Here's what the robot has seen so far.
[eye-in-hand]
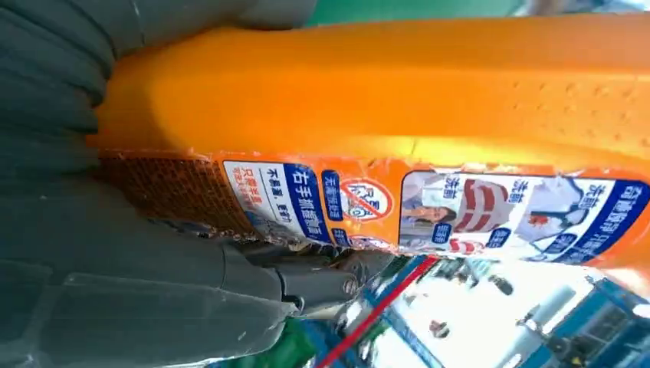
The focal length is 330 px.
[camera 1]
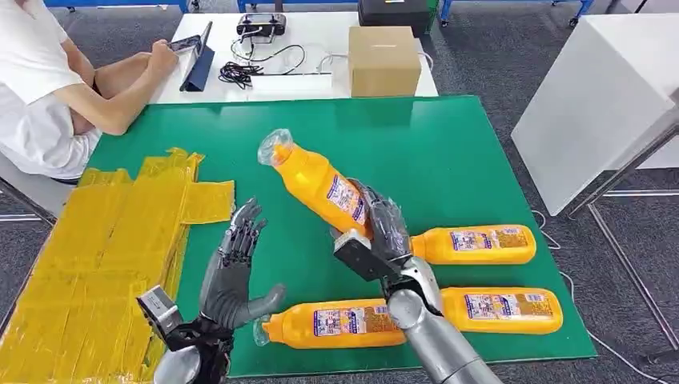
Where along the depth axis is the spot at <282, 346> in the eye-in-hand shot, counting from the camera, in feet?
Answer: It's 7.3 ft away.
